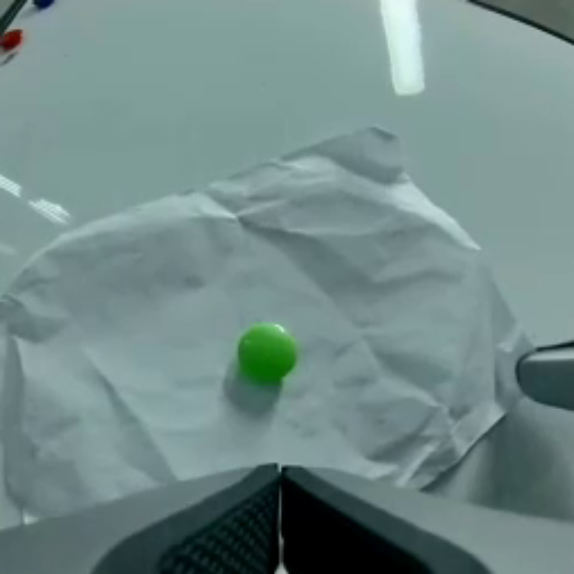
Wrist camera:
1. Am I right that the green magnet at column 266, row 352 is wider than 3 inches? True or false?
False.
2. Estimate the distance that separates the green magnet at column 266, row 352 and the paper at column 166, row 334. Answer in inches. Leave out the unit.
2.1
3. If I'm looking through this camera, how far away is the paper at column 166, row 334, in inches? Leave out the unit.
6.8
